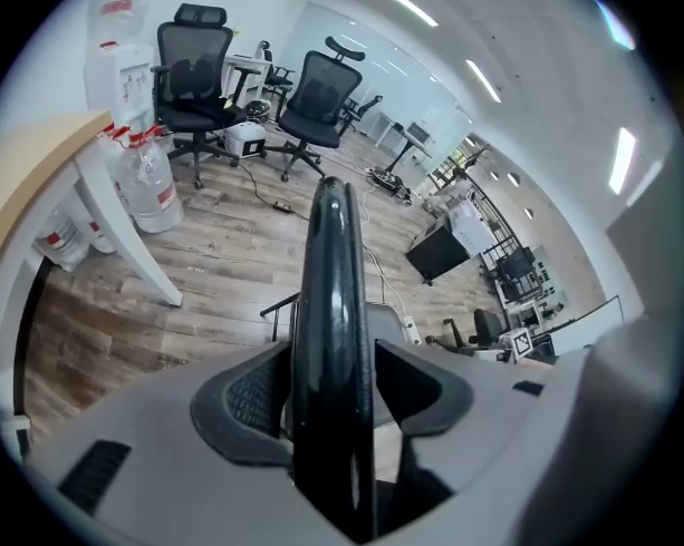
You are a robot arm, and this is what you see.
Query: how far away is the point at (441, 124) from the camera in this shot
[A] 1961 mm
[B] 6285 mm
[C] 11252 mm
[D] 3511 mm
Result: D
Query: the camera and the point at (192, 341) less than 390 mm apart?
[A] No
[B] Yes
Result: A
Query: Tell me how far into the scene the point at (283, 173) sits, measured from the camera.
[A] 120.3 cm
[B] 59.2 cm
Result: A
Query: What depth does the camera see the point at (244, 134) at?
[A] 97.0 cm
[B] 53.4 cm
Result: A
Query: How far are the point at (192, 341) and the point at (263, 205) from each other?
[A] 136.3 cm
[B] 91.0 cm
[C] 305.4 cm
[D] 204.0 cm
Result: B
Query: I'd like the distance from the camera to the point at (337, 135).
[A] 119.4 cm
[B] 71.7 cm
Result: A
